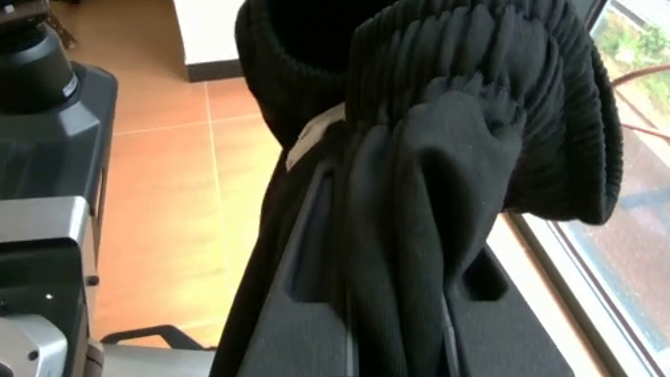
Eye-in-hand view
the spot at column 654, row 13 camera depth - 2.7 ft
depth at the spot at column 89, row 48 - 6.3 ft
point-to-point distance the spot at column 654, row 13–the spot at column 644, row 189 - 1.6 ft
